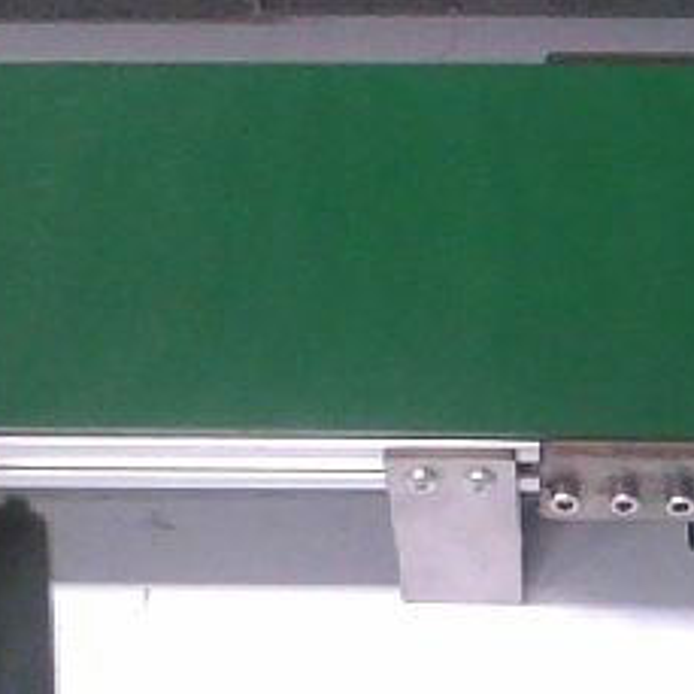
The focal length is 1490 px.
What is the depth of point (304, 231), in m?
0.429
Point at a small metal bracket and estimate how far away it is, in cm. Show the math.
Pixel: (453, 498)
Opposite edges: (392, 525), (519, 525)
Size in pixels = 519 - 392 = 127 px
Real size ≈ 3.3 cm
Distance from the camera = focal length * real size / size in pixels = 1490 * 3.3 / 127 = 38.7 cm
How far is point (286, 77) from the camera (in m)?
0.477
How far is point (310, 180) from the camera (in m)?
0.444
